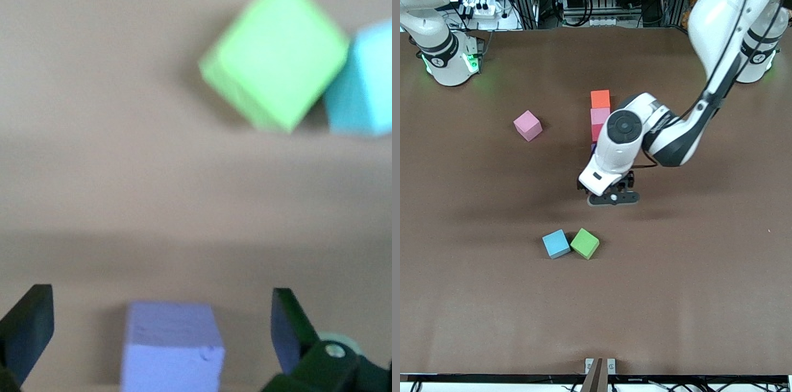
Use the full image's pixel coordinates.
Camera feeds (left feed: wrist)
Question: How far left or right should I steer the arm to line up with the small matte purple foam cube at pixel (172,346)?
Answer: 0.2 centimetres to the right

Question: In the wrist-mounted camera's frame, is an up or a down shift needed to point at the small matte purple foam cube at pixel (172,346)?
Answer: down

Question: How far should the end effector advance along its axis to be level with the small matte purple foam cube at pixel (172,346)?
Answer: approx. 5.4 centimetres

